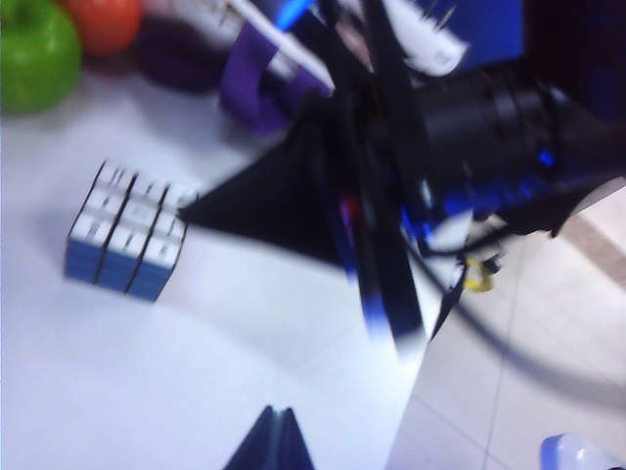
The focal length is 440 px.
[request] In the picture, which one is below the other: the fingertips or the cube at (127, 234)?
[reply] The fingertips appear below the cube at (127, 234) in the picture.
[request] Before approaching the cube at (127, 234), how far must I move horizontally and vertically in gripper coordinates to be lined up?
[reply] It's 10.0 cm to the left and 4.1 cm down.
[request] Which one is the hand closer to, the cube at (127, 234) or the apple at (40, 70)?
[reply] Should be the cube.
